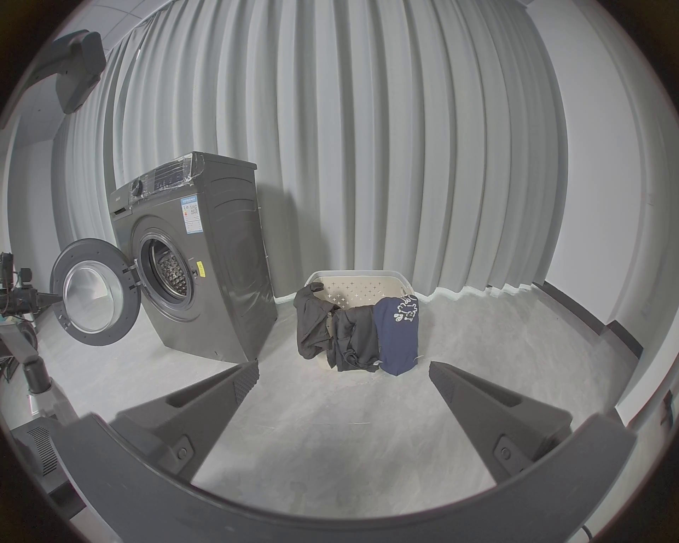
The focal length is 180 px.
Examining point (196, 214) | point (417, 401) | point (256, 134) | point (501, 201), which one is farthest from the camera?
point (501, 201)

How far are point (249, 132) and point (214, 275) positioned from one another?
81.7 cm

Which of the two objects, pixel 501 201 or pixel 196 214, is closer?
pixel 196 214

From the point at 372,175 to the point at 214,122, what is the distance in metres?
1.003

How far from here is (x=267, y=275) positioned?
923mm

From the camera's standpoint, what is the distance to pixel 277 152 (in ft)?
2.901

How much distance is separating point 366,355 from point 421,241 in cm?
80.1

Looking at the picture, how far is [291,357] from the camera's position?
0.783m

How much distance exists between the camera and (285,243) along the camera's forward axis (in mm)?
1075

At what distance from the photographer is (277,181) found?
94.4 cm

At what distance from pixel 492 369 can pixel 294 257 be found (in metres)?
1.196

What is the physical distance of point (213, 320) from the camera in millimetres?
605

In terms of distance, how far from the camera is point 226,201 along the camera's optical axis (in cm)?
55.9

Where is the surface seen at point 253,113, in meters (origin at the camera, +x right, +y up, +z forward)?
(-0.458, 0.835, 0.732)

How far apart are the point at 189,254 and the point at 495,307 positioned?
5.469 ft

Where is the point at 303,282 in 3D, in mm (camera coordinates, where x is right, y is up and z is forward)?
(-230, -74, 1152)

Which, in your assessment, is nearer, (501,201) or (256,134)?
(256,134)

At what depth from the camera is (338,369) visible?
0.633 m

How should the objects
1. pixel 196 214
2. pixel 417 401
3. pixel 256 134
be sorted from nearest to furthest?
1. pixel 196 214
2. pixel 417 401
3. pixel 256 134

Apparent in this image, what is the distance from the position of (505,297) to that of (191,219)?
185.7 centimetres

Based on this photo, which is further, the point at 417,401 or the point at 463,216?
the point at 463,216

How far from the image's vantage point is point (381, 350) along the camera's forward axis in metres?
0.546

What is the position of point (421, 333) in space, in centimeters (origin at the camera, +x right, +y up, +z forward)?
(42.5, -32.4, 89.0)
